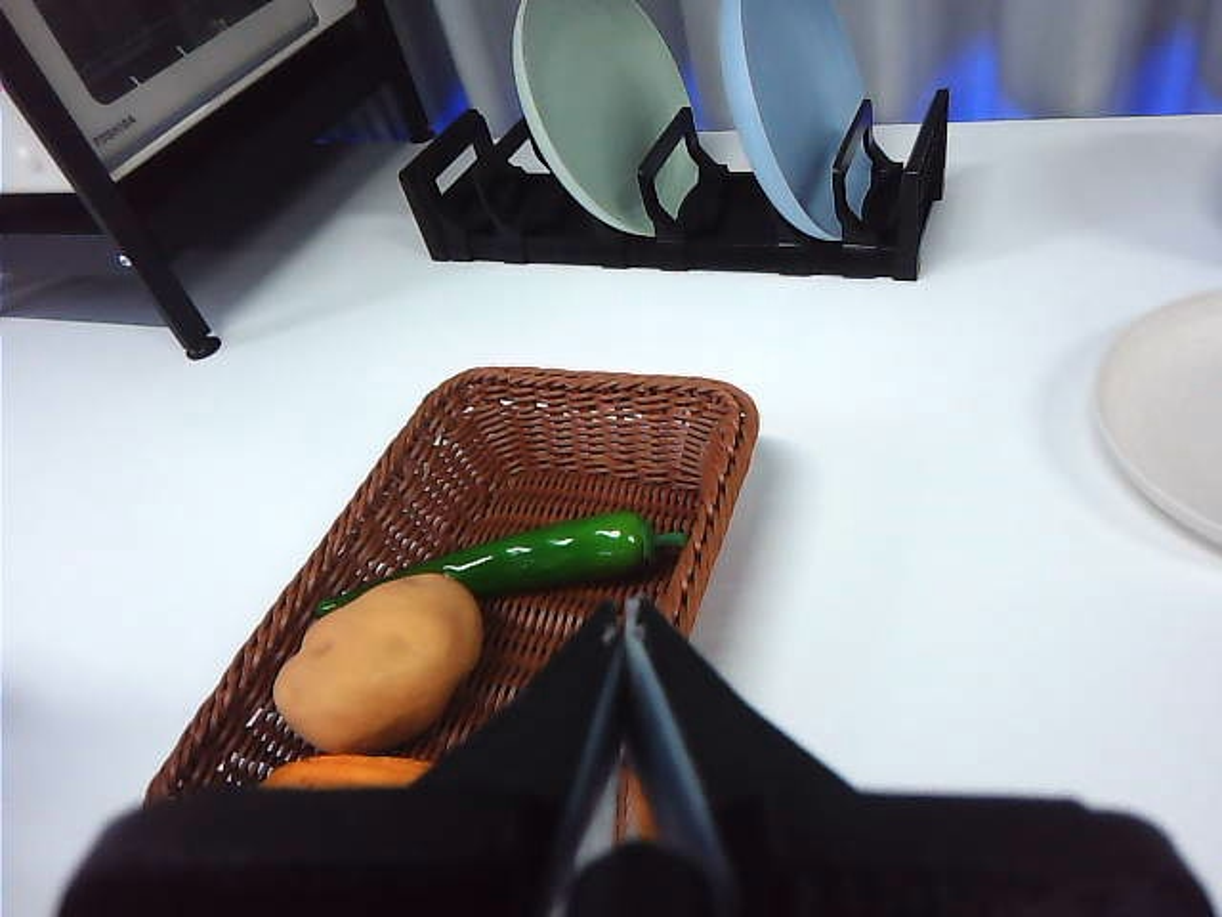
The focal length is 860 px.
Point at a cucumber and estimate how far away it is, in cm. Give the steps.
Location: (518, 562)
Opposite edges: (495, 541), (504, 595)
Span in the image = √((504 − 495)² + (595 − 541)²) = 55 px
Actual span ≈ 2.8 cm
Distance = focal length × actual span ÷ span in the image = 860 × 2.8 ÷ 55 = 43.8 cm
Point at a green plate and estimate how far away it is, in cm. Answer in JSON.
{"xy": [600, 96], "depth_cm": 64.5}
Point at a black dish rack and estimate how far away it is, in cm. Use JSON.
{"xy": [718, 209], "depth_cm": 66.9}
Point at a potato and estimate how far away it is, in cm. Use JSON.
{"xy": [379, 660], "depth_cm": 35.7}
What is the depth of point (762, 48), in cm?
55.8
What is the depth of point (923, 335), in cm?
54.5
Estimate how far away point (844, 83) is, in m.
0.629
